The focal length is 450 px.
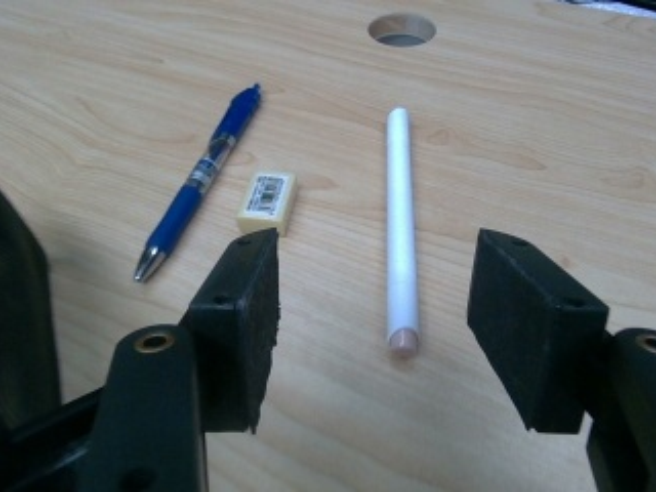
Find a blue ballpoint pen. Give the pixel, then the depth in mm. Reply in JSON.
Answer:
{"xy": [199, 181], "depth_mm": 226}

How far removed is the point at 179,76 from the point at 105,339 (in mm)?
193

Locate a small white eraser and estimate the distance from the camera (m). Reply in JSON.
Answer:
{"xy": [267, 197], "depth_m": 0.213}

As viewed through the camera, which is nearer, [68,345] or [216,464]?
[216,464]

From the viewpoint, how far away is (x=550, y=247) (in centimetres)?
20.3

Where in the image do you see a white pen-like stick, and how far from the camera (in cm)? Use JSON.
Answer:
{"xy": [398, 226], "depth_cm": 20.3}

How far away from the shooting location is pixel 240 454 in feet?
0.515

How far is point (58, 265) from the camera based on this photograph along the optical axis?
211 mm

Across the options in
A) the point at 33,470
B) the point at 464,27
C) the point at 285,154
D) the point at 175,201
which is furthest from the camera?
the point at 464,27

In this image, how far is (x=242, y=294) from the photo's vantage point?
0.250 feet

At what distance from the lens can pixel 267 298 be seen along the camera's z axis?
3.67 inches

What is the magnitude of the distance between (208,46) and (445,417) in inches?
11.61

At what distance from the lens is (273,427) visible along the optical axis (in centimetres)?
16.2

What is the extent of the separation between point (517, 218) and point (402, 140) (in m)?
0.071

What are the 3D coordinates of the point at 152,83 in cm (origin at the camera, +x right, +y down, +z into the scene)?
(-11.8, -11.0, 29.9)

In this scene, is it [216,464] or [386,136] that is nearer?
[216,464]

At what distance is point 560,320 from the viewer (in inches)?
2.84

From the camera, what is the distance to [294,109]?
0.900ft

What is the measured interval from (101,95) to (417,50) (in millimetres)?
215

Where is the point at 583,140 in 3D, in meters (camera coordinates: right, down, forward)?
(0.142, -0.059, 0.246)
